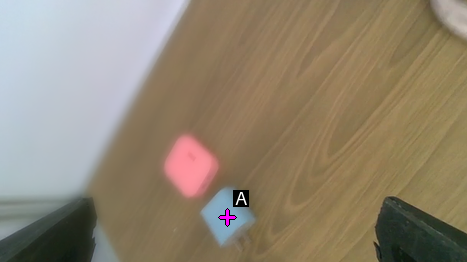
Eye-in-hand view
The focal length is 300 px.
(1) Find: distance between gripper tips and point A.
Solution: 21.5 centimeters
